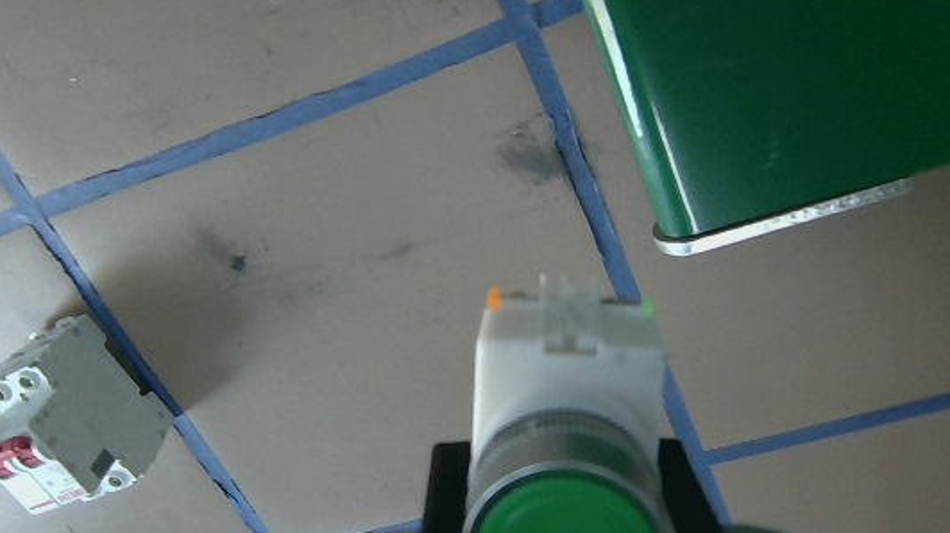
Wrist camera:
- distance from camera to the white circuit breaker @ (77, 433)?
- Looking through the camera, the white circuit breaker @ (77, 433) is about 14.7 in away.
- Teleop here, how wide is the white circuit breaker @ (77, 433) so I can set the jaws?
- Measured across, the white circuit breaker @ (77, 433) comes to 3.1 in.
